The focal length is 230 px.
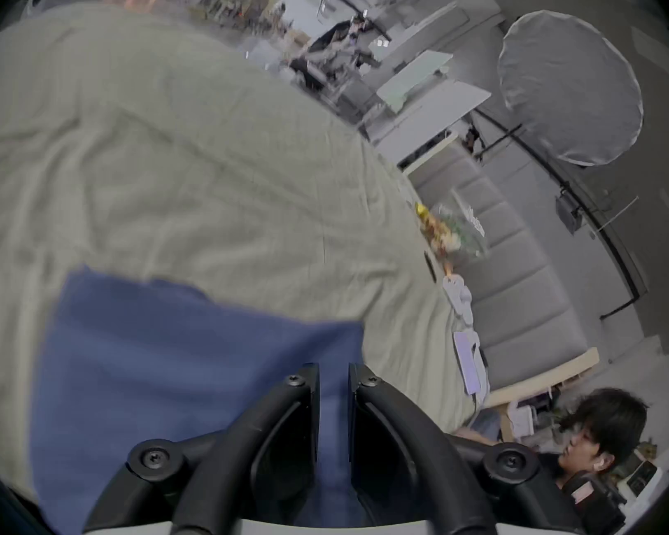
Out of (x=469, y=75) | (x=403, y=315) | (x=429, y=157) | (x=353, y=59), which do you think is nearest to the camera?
(x=403, y=315)

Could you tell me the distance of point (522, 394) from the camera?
0.500 m

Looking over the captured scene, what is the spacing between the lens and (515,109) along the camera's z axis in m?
0.837

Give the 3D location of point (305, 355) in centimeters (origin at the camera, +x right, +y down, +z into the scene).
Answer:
(-2.6, 7.9, 20.1)

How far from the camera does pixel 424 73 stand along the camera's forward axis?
278.2 cm

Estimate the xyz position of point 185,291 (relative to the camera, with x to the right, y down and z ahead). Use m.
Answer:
(-0.115, 0.019, 0.157)

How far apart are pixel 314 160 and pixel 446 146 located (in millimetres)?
929

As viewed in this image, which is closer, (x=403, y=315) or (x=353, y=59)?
(x=403, y=315)

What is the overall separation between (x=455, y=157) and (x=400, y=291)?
3.000ft

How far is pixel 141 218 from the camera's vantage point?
0.152 meters

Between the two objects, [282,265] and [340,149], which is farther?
[340,149]

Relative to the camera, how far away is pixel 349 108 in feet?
14.167

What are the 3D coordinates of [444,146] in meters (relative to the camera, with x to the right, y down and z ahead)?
(0.572, -0.627, 1.025)

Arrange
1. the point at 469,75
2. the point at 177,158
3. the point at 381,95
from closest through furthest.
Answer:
the point at 177,158, the point at 381,95, the point at 469,75

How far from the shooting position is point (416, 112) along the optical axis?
110.38 inches

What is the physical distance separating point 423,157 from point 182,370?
1.323m

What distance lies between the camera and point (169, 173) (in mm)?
191

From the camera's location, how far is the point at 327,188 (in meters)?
0.426

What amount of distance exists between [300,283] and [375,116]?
454.6cm

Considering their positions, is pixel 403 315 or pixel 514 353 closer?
pixel 403 315

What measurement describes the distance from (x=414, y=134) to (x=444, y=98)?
77.4 cm

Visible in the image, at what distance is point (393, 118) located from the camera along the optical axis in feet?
10.614

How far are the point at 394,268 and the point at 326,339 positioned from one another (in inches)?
10.39
